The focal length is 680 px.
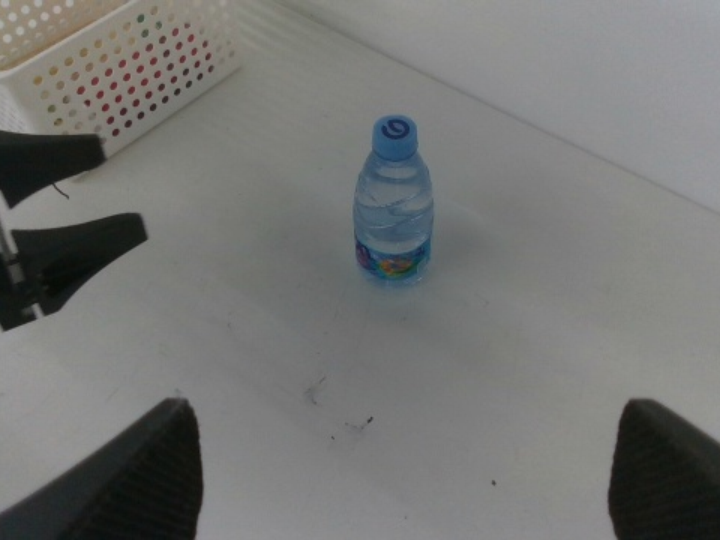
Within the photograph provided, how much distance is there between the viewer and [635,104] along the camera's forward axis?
2.007ft

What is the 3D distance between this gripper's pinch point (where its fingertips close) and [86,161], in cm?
38.1

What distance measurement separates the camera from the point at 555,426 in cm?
50.7

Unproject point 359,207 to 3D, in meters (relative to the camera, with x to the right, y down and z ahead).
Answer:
(-0.001, -0.047, 0.516)

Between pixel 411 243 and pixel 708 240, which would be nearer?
pixel 411 243

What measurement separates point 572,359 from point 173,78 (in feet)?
1.513

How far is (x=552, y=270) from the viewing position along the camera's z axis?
0.590m

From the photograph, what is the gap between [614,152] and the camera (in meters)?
0.662

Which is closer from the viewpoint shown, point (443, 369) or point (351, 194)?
point (443, 369)

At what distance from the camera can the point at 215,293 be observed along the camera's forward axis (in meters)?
0.579

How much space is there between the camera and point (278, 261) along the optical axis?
0.598 meters

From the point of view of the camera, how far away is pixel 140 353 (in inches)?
21.50

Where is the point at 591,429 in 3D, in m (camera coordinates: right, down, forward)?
(0.172, 0.119, 0.505)

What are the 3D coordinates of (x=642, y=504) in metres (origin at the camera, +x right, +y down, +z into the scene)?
(0.044, 0.036, 0.106)

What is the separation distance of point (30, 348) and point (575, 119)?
533 millimetres

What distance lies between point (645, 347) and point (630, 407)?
1.553ft

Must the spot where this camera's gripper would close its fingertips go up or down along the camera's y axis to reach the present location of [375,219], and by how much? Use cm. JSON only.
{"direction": "up", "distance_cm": 7.1}

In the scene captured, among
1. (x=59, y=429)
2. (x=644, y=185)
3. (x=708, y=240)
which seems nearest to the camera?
(x=59, y=429)

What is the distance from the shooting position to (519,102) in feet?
2.278

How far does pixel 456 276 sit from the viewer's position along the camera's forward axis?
23.14 inches

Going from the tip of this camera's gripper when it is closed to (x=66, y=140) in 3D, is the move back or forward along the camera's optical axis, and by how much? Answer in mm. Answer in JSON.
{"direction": "forward", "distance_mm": 302}

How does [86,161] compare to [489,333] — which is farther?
[489,333]

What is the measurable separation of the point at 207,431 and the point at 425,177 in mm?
248

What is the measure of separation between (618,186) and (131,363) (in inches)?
18.37

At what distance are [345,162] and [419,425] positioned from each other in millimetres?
281

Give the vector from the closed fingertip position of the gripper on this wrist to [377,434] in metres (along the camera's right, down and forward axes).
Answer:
(0.005, 0.090, 0.385)

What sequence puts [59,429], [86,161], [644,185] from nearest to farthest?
[86,161]
[59,429]
[644,185]
